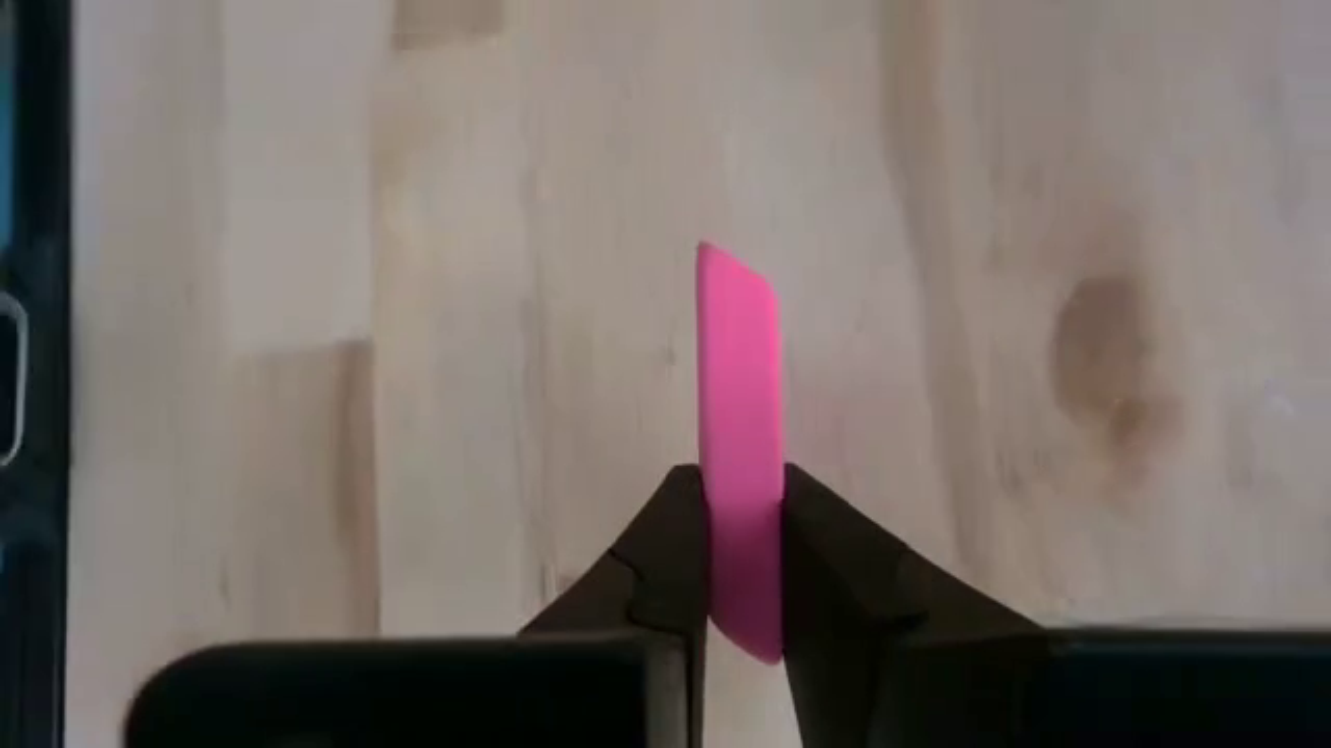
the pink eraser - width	1.1 cm
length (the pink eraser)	5.3 cm
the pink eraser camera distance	9.1 cm
